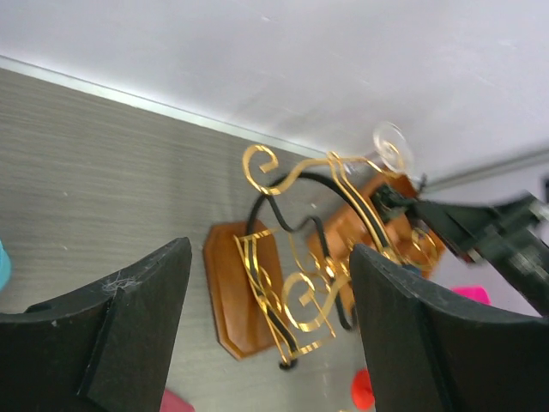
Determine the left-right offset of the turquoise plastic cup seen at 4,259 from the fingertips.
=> left 31.7cm
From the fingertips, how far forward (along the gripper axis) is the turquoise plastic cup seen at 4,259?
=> roughly 11.8cm
